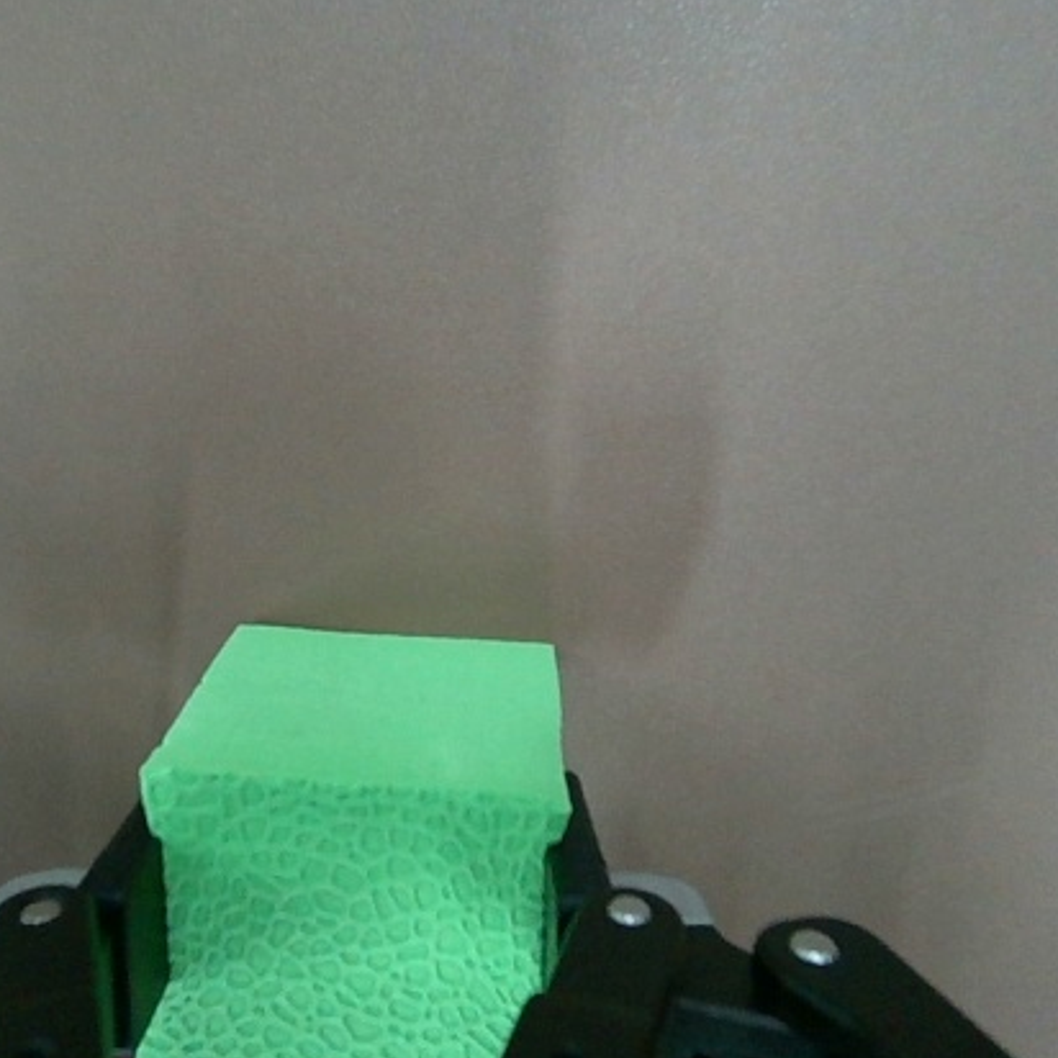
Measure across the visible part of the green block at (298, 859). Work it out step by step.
True span ≈ 5.1 cm
Endpoints: (165, 856), (543, 866)
Span in the image = √((543 - 165)² + (866 - 856)²) = 378 px
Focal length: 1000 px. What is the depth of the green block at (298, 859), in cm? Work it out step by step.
Depth = focal length · true span / span in the image = 1000 · 5.1 / 378 = 13.5 cm
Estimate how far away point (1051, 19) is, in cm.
16.2
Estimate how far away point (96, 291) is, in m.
0.183
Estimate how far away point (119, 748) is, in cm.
19.8
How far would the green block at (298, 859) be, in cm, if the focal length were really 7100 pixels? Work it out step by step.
Depth = focal length · true span / span in the image = 7100 · 5.1 / 378 = 95.8 cm
